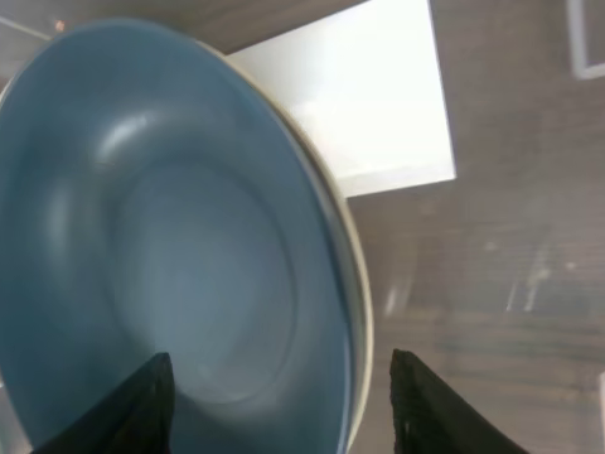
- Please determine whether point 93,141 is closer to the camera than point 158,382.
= No.
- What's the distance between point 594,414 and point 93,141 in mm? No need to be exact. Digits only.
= 239
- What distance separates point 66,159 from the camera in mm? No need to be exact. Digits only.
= 196
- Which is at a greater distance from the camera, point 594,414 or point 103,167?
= point 103,167
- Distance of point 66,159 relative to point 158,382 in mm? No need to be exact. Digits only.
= 159
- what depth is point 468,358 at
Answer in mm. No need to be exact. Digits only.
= 170
